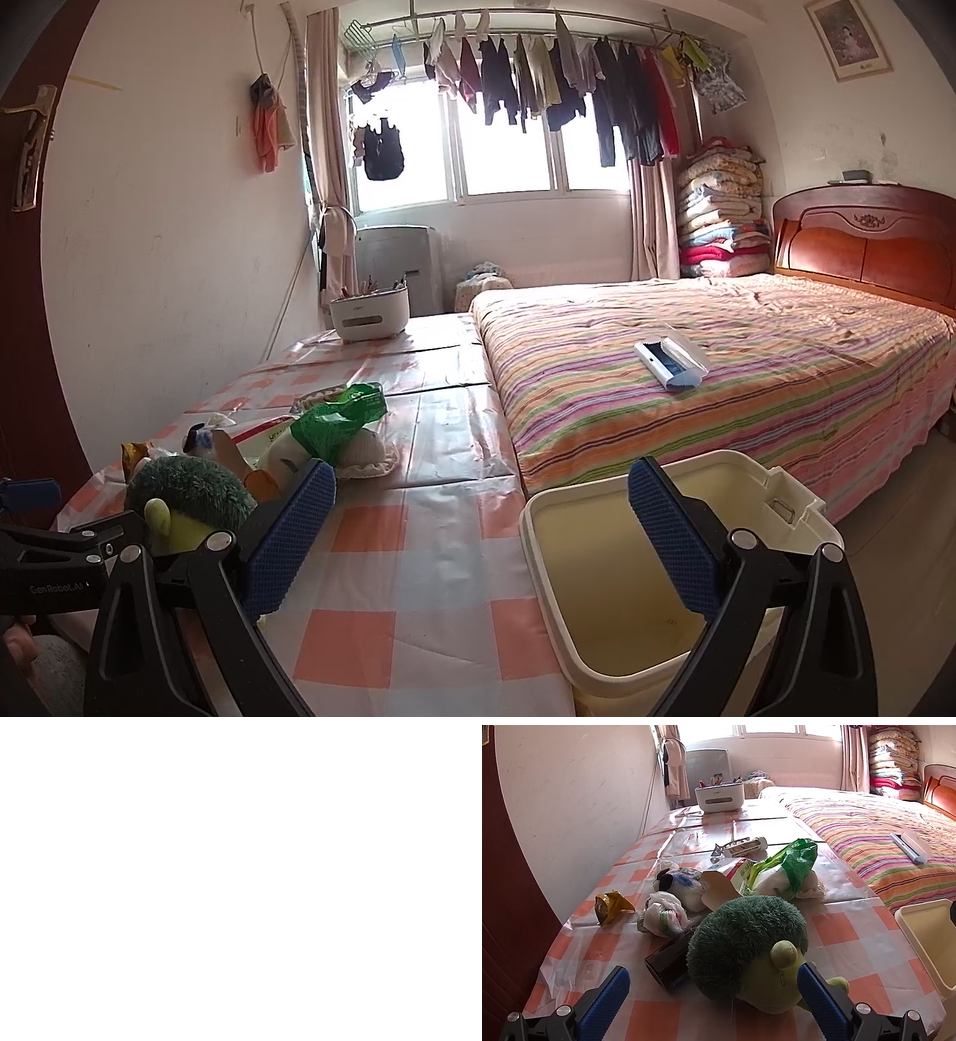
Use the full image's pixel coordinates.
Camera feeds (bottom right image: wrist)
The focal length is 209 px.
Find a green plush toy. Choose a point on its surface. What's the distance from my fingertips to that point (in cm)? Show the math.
Where the fingertips would meet: at (713, 961), depth ≈ 13.1 cm
Green plush toy: at (747, 948), depth ≈ 14.3 cm
Ahead = object depth − fingertip depth = 14.3 − 13.1 = 1.2 cm
Right of the fingertips ≈ 2.4 cm
Down from the fingertips ≈ -0.6 cm
Distance = √(ahead² + right² + down²) = √(1.2² + 2.4² + (-0.6)²) = 2.7 cm
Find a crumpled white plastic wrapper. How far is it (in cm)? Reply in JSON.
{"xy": [664, 915], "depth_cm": 22.3}
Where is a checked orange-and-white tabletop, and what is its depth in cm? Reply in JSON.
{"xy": [652, 1022], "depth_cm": 18.5}
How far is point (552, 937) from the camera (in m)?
0.295
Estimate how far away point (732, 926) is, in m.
0.149
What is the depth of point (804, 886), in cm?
28.0
